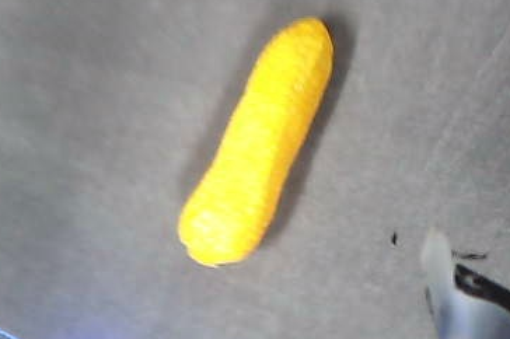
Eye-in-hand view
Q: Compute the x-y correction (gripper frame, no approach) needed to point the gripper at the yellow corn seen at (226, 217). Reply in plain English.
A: The in-plane displacement from the gripper axis to the yellow corn seen at (226, 217) amounts to 6 mm to the right and 71 mm down.
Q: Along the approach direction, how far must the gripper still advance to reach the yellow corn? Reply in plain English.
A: Along the gripper's pointing direction, the yellow corn lies ahead of the fingertips by 158 mm.
